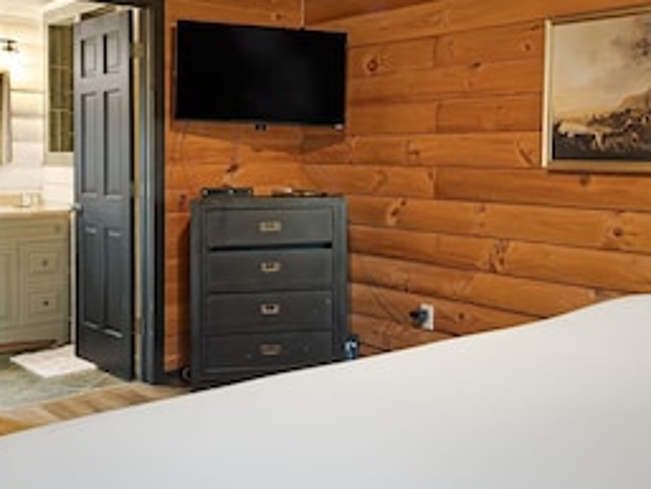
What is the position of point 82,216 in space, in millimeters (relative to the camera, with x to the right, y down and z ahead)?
(-1364, -178, 4887)

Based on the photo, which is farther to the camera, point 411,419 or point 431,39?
point 431,39

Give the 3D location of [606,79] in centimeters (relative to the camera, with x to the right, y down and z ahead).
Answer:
(112, -65, 298)

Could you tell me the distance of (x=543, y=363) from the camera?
63.8 inches

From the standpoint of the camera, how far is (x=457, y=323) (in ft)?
12.2

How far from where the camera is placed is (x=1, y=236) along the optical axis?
16.6ft

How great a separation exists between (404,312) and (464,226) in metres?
0.61

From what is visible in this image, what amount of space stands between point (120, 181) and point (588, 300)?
8.38 ft

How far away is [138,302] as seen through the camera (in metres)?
4.41

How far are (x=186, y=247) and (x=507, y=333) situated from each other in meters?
2.79

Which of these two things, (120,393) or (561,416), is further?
(120,393)

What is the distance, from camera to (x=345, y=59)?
4.31m

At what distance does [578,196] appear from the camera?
314 centimetres

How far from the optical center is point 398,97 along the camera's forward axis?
13.2 ft

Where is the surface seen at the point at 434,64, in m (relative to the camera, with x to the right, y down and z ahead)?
(0.54, -0.88, 3.79)

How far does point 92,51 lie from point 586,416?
3999 mm

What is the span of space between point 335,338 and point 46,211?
2.22 m

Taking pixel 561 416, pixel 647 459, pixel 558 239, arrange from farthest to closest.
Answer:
1. pixel 558 239
2. pixel 561 416
3. pixel 647 459

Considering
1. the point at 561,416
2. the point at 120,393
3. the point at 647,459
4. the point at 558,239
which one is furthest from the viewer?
the point at 120,393

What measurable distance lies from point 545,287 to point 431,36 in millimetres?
1366

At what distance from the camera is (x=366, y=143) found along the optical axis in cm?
425

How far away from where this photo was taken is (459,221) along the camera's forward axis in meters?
3.68

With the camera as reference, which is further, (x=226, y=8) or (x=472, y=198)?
(x=226, y=8)
